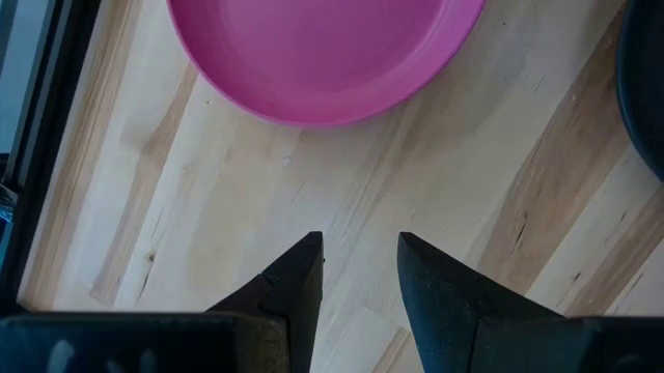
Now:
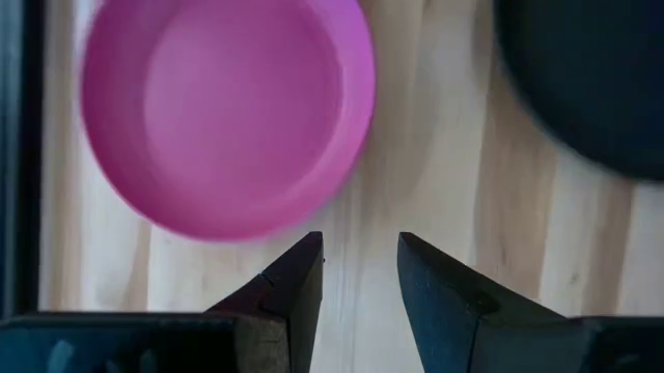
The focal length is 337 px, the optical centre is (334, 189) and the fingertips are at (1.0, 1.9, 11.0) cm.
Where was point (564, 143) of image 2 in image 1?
[635, 148]
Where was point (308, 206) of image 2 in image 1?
[358, 113]
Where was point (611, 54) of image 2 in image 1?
out of view
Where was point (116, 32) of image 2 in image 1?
out of view
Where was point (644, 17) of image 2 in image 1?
out of view
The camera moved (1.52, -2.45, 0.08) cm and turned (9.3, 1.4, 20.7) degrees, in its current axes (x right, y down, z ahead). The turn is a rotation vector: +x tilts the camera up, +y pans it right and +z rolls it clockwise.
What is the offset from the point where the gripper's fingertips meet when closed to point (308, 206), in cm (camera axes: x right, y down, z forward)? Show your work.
Match in image 1: (358, 113)
Lens distortion: small
Without the rotation = (358, 113) rotated by (-9.3, -1.4, -20.7) degrees = (331, 166)
Shift in y = 166 - 206 = -40 px
Pixels from centre = 166 - 189 = -23 px
Depth = (focal length × move down - pixels from centre × move ahead) / shift = (337 × (-2.45) - (-23) × 0.08) / (-40) = (-825.65 - (-1.84)) / (-40) = -823.81 / (-40) = 20.6 cm
Right of the camera = (x - centre x) × depth / focal length = (308 - 334) × 20.6 / 337 = -1.6 cm
Down from the camera = (y - centre y) × depth / focal length = (206 - 189) × 20.6 / 337 = 1.0 cm
From the fingertips = (right, down, depth) - fingertips = (-1.6, 1.0, 20.6) - (1.0, 1.9, 11.0) = (-2.6, -0.9, 9.6) cm
Would the fingertips close on that exact spot? no
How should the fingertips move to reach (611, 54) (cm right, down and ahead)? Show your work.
Match in image 1: out of view, so can't triangulate
Depth ≈ 18.6 cm
Right of the camera ≈ 15.5 cm
Down from the camera ≈ -7.6 cm
From the fingertips = (right, down, depth) - fingertips = (15.5, -7.6, 18.6) - (1.0, 1.9, 11.0) = (14.5, -9.5, 7.6) cm
Would the fingertips close on that exact spot? no
